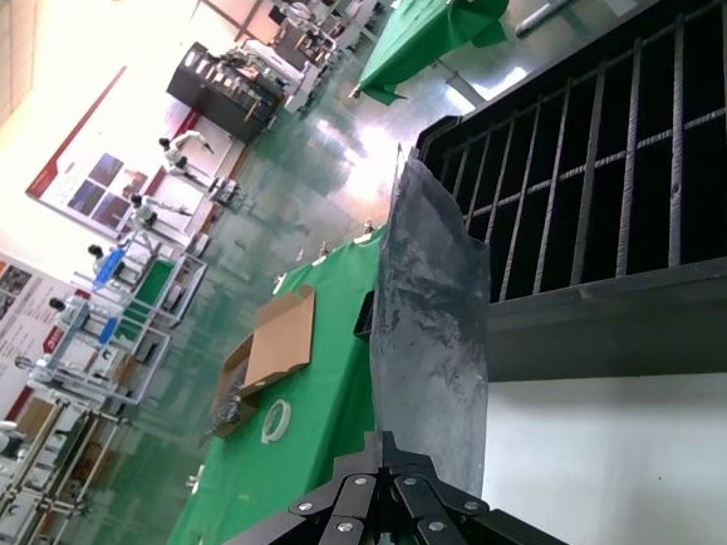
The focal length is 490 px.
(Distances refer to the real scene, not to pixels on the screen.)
point-to-point distance the point at (702, 5)–the point at (506, 69): 206cm
point-to-point distance the point at (584, 512)–the point at (315, 143): 519cm
point-to-point distance the point at (393, 75)–the point at (290, 337): 109cm
camera proximity the point at (501, 350) vs the point at (393, 75): the point at (501, 350)
the point at (584, 512) depth (from camera): 44cm
